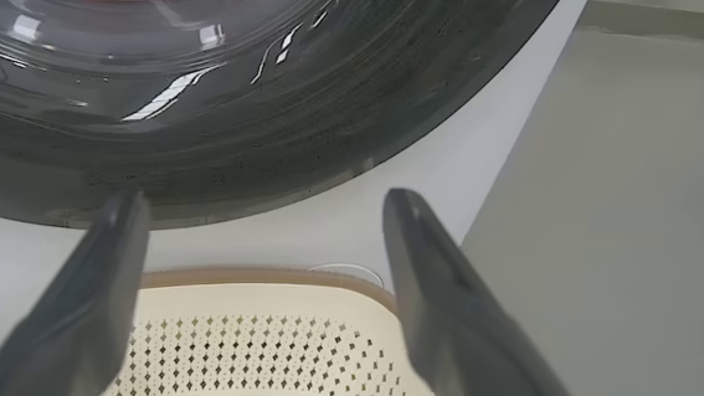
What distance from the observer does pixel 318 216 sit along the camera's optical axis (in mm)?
477

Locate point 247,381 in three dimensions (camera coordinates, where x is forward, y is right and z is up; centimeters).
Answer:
(54.8, -9.3, -16.1)

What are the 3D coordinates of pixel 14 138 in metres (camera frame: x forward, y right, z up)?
(0.312, -0.187, 0.031)

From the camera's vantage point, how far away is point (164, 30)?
13.94 inches

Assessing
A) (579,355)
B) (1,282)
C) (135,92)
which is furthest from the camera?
(579,355)

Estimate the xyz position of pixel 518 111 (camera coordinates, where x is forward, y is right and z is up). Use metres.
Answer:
(0.447, 0.116, 0.062)

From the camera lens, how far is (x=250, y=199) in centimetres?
37.2

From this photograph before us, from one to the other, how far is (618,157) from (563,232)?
0.240 metres

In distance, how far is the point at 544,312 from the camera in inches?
28.46

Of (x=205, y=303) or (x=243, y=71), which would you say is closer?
(x=243, y=71)

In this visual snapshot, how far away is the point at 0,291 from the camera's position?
0.449 meters

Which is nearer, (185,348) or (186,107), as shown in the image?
(186,107)

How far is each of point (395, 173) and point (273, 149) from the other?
0.438 feet

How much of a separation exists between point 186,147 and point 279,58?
0.244 ft

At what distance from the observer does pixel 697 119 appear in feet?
3.731

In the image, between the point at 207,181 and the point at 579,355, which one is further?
the point at 579,355

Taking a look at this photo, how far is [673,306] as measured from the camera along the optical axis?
787 millimetres

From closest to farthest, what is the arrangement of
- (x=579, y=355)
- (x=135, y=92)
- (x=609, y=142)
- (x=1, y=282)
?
1. (x=135, y=92)
2. (x=1, y=282)
3. (x=579, y=355)
4. (x=609, y=142)

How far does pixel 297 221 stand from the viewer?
1.558ft

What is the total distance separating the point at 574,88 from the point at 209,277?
85.5 centimetres

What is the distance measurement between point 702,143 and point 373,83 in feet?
3.042

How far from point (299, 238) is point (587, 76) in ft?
2.839

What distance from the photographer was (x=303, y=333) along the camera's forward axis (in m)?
0.530
